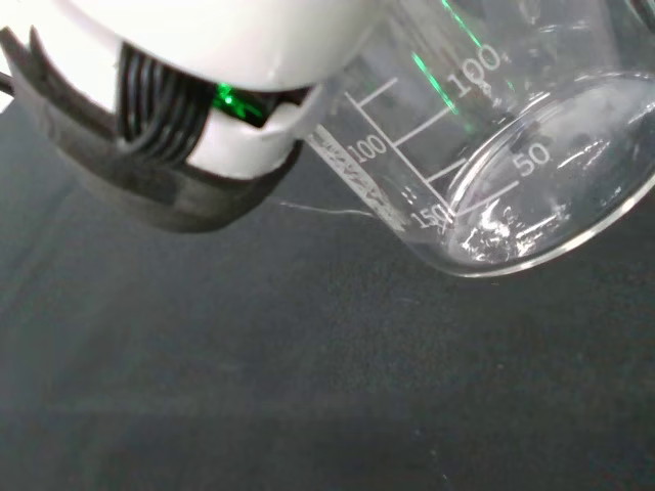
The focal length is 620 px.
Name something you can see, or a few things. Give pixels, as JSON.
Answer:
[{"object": "beaker", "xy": [511, 153]}]

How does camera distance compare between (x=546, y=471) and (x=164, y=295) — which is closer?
(x=546, y=471)

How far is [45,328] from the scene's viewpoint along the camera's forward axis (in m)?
0.342

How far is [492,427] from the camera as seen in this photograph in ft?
0.588

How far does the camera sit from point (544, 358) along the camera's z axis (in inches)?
7.24

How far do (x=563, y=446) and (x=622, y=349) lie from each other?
0.032 m

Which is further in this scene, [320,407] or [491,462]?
[320,407]

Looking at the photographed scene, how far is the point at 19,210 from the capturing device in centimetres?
46.7

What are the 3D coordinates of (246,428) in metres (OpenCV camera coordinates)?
(-0.030, 0.066, 0.226)

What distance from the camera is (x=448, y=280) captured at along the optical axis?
0.721 ft

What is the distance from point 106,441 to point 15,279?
0.607 feet

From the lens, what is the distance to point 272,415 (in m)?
0.223

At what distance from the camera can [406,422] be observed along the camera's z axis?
0.637 feet

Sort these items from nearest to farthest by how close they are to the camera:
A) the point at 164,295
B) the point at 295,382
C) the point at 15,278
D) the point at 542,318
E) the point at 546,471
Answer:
the point at 546,471 < the point at 542,318 < the point at 295,382 < the point at 164,295 < the point at 15,278

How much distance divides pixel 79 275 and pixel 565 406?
28.1 cm

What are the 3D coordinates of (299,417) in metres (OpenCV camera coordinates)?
(-0.011, 0.059, 0.217)

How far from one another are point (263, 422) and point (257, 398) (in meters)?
0.011

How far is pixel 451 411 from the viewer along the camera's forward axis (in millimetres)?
189
